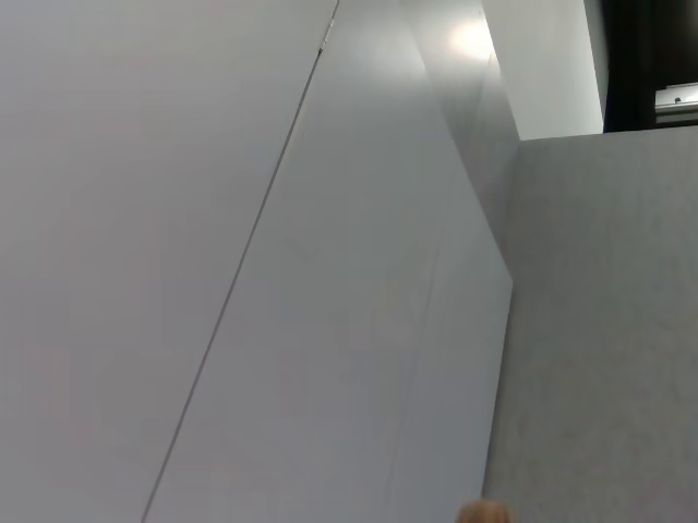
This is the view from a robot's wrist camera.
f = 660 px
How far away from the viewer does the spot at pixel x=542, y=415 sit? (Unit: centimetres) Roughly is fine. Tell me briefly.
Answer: The z-distance from the camera to the spot at pixel x=542, y=415 is 115 centimetres.
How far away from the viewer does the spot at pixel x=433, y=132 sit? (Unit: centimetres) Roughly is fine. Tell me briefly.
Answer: The z-distance from the camera to the spot at pixel x=433, y=132 is 88 centimetres.
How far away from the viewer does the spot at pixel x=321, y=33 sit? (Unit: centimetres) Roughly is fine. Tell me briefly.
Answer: The z-distance from the camera to the spot at pixel x=321, y=33 is 61 centimetres.
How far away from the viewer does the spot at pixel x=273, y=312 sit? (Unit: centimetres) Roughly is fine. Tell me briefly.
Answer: The z-distance from the camera to the spot at pixel x=273, y=312 is 55 centimetres.
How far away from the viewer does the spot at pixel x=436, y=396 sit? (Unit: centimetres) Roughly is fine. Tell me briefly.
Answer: The z-distance from the camera to the spot at pixel x=436, y=396 is 91 centimetres.
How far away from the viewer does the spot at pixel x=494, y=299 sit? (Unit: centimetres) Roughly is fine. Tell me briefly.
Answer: The z-distance from the camera to the spot at pixel x=494, y=299 is 117 centimetres.
